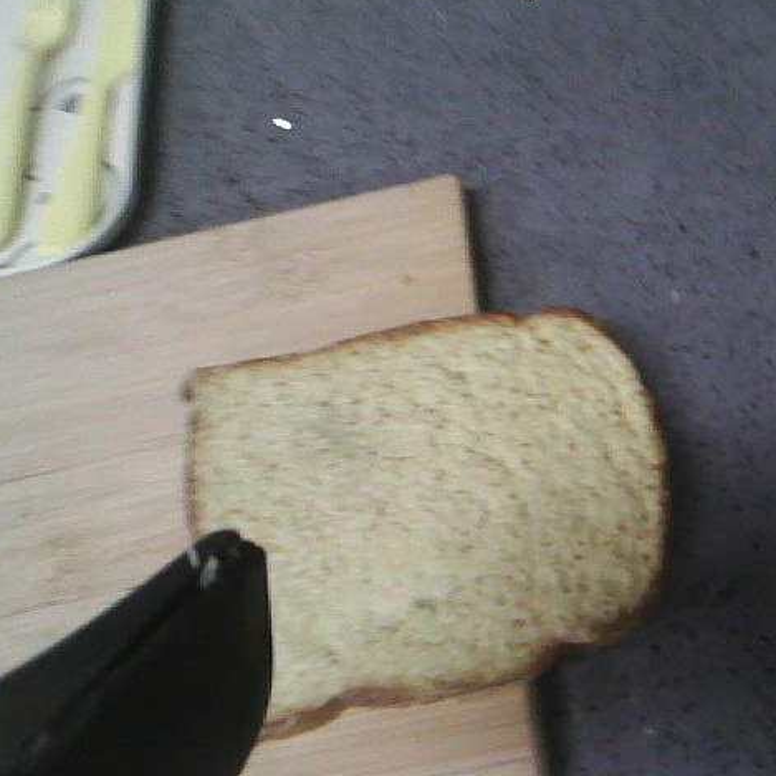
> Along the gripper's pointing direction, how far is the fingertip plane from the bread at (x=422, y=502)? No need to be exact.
12 cm
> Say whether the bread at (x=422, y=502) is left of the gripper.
Yes
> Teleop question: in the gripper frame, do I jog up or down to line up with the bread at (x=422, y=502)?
Down
